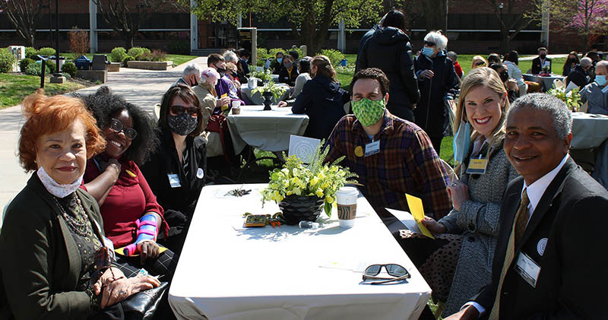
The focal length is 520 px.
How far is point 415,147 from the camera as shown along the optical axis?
12.4 ft

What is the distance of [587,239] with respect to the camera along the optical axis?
1.73 metres

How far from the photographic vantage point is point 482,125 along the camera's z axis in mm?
3410

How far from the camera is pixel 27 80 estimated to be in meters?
18.0

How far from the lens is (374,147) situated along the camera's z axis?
3.86 metres

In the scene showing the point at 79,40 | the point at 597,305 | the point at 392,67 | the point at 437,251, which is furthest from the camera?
the point at 79,40

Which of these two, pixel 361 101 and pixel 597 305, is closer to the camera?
pixel 597 305

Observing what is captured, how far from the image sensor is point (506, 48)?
3844cm

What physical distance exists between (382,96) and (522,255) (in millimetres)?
2184

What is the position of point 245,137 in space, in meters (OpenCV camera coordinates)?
(-0.84, -0.33, 7.53)

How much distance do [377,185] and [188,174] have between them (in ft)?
4.97

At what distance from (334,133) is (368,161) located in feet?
1.32

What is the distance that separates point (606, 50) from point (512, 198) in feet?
152

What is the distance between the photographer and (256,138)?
757 cm

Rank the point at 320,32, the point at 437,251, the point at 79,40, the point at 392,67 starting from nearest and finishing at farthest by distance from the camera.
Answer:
1. the point at 437,251
2. the point at 392,67
3. the point at 320,32
4. the point at 79,40

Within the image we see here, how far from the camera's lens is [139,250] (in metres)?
3.14

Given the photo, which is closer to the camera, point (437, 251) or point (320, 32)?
point (437, 251)

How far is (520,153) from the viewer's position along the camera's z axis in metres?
2.12

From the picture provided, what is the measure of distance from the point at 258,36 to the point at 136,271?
4302 centimetres

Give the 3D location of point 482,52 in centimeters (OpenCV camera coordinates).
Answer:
(1624, -984, 4747)

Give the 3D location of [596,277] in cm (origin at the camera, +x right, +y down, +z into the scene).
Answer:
(96, 39, 171)

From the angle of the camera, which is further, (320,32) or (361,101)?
(320,32)

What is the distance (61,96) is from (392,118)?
229cm
